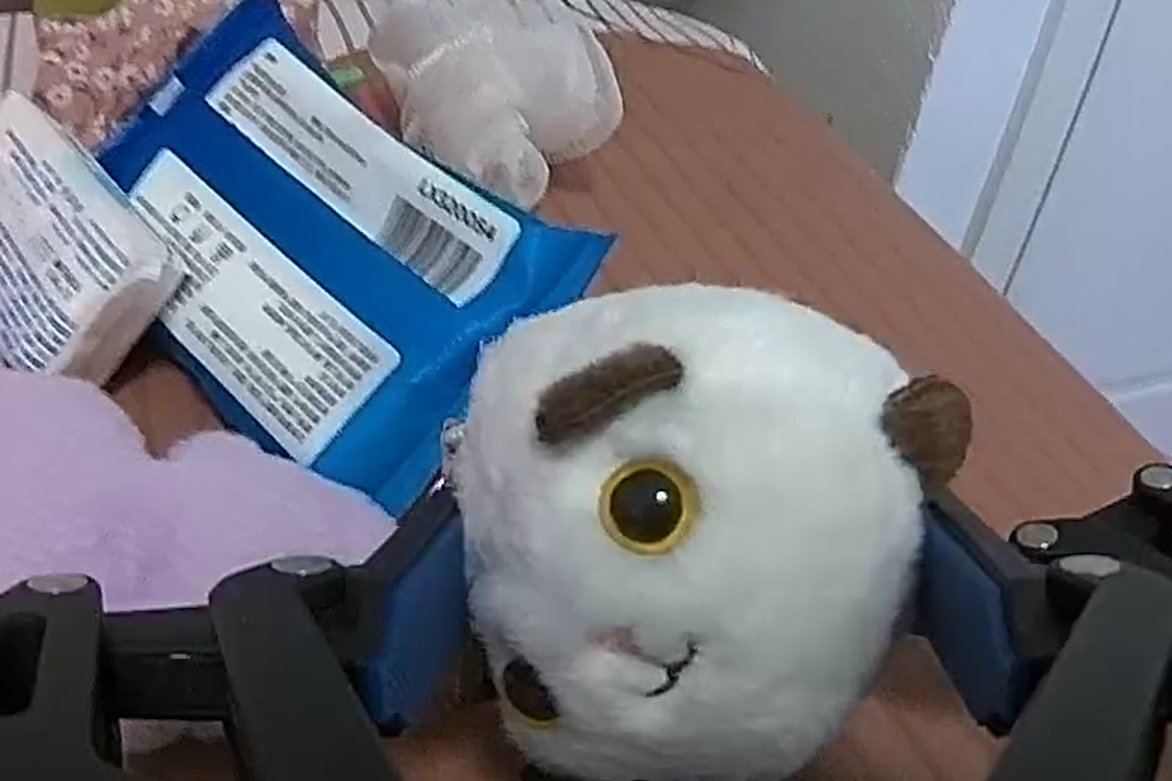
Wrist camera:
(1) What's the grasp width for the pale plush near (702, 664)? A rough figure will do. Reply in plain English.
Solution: From the image, the width of the pale plush near (702, 664) is estimated at 57 mm.
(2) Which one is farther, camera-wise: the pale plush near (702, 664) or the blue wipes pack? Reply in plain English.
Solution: In terms of distance to the camera, between the pale plush near (702, 664) and the blue wipes pack the larger belongs to the blue wipes pack.
